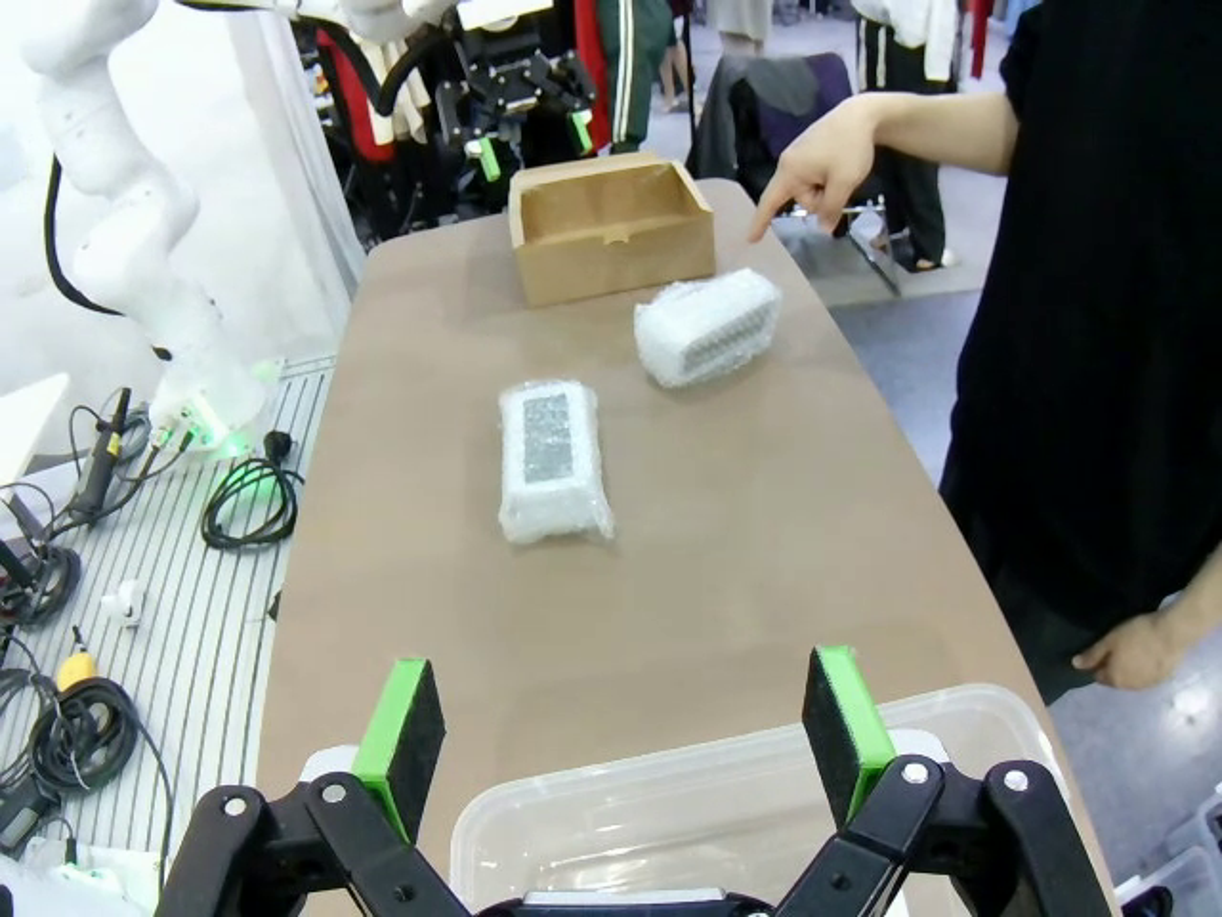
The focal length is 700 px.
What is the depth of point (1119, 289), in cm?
42.7
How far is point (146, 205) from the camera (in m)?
0.720
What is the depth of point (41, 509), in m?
0.928
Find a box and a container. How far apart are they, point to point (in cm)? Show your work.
Box: pixel (608, 249), depth ≈ 79.9 cm
Container: pixel (728, 812), depth ≈ 39.2 cm
Difference across the image ≈ 48.1 cm
Depth difference = 79.9 - 39.2 = 40.7 cm
Total distance = √(difference across the image² + depth difference²) = √(48.1² + 40.7²) = 63.0 cm
